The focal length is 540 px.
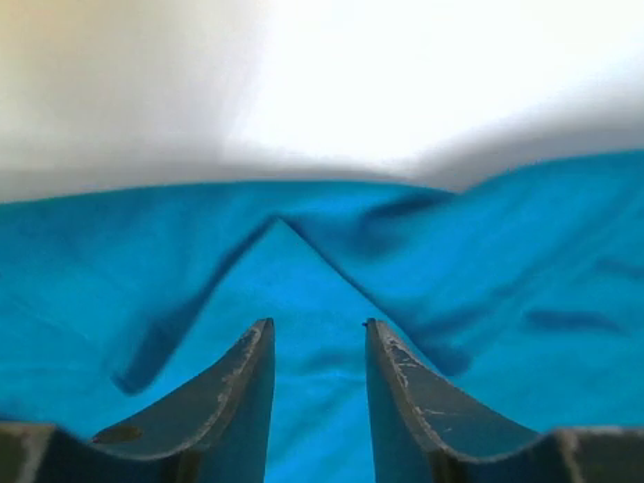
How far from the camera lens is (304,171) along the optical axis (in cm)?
19.5

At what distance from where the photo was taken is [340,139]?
0.194m

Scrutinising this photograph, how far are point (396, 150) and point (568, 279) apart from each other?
0.097 meters

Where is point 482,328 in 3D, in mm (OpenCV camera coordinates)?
(68, 37, 225)

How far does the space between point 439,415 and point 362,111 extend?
13.3cm

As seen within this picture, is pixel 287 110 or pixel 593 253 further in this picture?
pixel 593 253

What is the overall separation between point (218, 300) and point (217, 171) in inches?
1.86

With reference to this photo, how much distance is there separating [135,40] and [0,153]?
5.7 centimetres

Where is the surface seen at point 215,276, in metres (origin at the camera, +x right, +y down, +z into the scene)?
(-0.039, 0.013, 0.197)

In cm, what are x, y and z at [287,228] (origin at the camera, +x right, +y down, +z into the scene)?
(-1.2, -0.5, 19.6)

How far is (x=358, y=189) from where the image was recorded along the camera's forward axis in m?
0.198

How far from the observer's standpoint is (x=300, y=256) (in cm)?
20.1

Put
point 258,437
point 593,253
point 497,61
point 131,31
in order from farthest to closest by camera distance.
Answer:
point 593,253
point 497,61
point 131,31
point 258,437

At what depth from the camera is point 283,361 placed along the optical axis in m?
0.211

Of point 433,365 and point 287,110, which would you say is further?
point 433,365

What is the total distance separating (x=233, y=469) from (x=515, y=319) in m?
0.172

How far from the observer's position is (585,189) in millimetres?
217

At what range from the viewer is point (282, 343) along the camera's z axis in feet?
0.685

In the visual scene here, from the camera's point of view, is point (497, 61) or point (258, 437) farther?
point (497, 61)

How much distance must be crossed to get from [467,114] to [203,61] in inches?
3.77

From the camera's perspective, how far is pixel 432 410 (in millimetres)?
84

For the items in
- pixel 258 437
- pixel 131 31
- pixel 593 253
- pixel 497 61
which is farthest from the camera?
pixel 593 253

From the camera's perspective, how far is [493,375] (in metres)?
0.233
